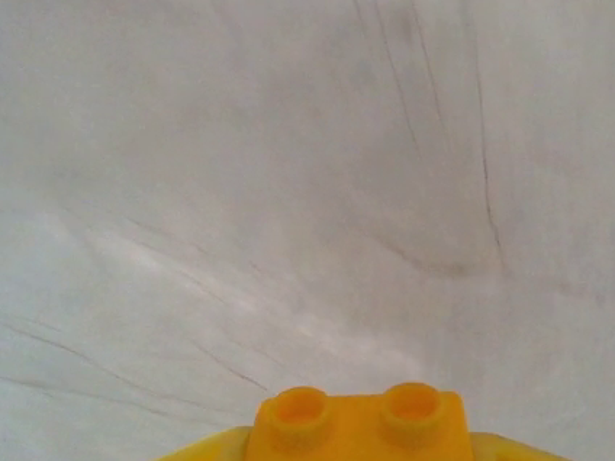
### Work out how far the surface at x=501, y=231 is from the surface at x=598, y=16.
About 1.8 inches, straight-line.

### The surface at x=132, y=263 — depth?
It's 5.5 inches away.

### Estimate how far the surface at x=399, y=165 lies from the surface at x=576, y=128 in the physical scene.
Roughly 1.5 inches.

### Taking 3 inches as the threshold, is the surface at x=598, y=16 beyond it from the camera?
yes

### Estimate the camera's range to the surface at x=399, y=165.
4.8 inches, roughly.

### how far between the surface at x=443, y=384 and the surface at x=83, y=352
I get 3.6 inches.

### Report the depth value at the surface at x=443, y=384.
That's 5.4 inches.

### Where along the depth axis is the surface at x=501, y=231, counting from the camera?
It's roughly 4.8 inches from the lens.

